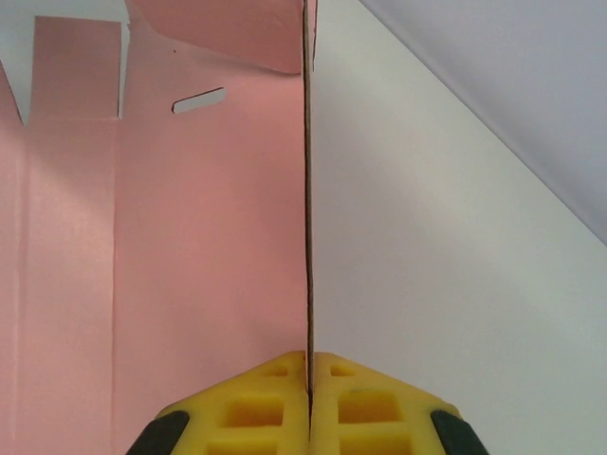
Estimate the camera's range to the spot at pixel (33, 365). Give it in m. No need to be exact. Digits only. 0.15
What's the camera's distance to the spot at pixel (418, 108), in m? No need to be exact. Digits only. 0.39
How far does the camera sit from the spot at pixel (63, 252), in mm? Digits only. 153
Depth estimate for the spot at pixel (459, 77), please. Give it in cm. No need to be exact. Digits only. 44
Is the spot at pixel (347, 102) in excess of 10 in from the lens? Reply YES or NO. YES
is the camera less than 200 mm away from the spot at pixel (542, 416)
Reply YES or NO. NO
